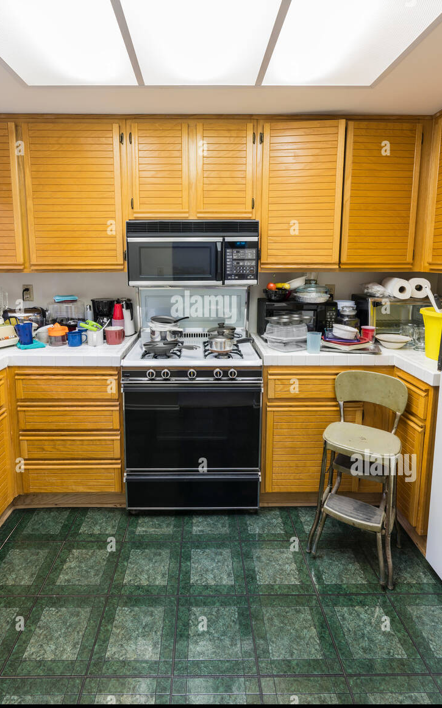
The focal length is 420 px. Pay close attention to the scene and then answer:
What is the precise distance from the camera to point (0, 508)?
239cm

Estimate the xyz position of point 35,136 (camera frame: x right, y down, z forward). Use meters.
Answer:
(-1.15, -1.35, 2.48)

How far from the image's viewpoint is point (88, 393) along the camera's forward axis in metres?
2.47

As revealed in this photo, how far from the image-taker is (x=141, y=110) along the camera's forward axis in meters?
2.43

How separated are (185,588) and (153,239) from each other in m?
1.92

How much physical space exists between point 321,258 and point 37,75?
1.85 m

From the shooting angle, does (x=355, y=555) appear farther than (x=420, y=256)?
No

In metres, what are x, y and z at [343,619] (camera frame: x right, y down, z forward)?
(0.52, 1.14, 1.87)

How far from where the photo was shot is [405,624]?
1860 mm

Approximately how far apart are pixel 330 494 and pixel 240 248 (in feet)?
4.98

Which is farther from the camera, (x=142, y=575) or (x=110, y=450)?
(x=110, y=450)

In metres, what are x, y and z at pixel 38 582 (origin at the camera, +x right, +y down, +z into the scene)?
(-0.88, 1.09, 2.02)

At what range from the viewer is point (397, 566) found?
2198 mm

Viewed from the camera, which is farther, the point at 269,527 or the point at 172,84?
the point at 269,527

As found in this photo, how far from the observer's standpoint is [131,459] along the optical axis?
2.48 meters

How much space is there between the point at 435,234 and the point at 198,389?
5.69 ft

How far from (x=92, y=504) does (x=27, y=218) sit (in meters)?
1.86

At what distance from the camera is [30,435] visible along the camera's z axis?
2.51 meters

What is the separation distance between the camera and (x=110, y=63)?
1772 millimetres

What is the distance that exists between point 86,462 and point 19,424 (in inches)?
18.2
